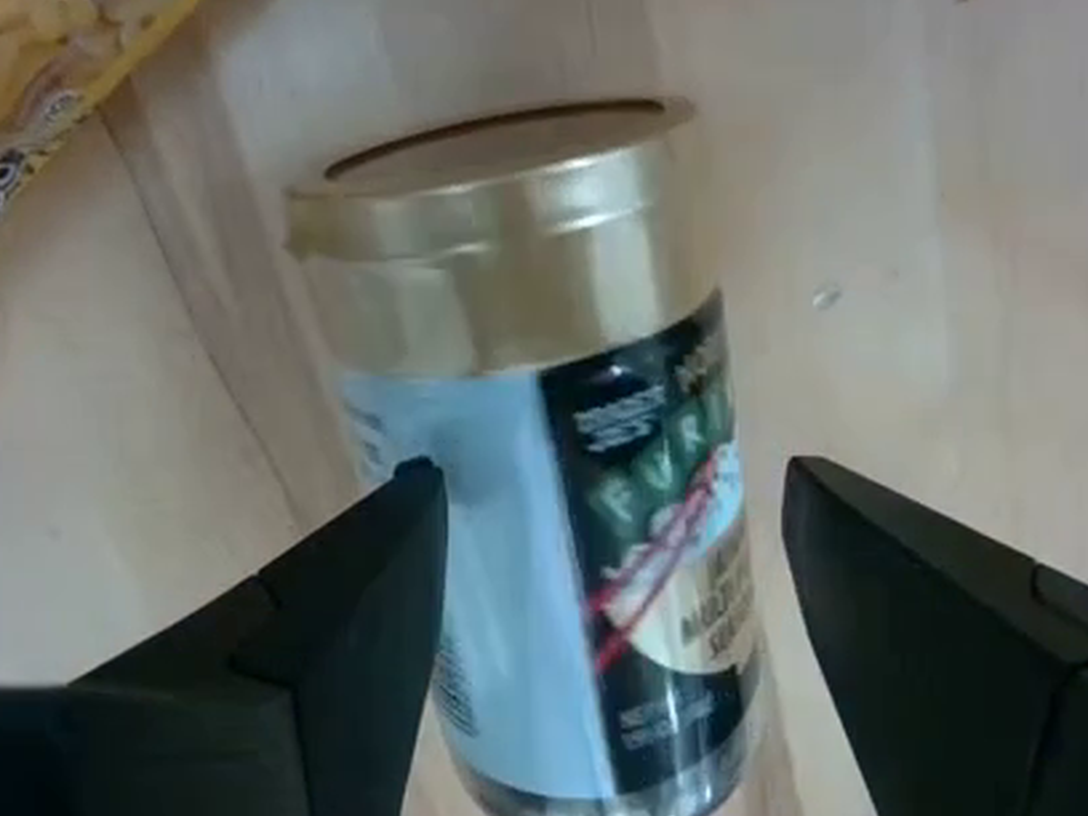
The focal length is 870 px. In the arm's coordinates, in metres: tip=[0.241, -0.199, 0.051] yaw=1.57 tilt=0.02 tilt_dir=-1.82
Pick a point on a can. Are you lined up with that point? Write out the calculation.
Can: at (534, 550)
Going straight down, the gripper lands at: (631, 493)
Offset right in the image ≈ -0.013 m
Offset up in the image ≈ -0.008 m
Image right, in the arm's axes = (cos(yaw), sin(yaw)) = (cos(1.57), sin(1.57)) = (0.001, 1.000)
Image up, in the arm's axes = (-sin(yaw), cos(yaw)) = (-1.000, 0.001)
Move = offset right * image right + offset up * image up = -0.013 * (0.001, 1.000) + (-0.008) * (-1.000, 0.001) = (0.008, -0.013) m
Target = tip + move = (0.241, -0.199) + (0.008, -0.013) = (0.249, -0.212) m
Length of the move = sqrt(0.008^2 + (-0.013)^2) = 0.015 m
Lined up (within 0.02 m)? 0.015 < 0.02, so yes
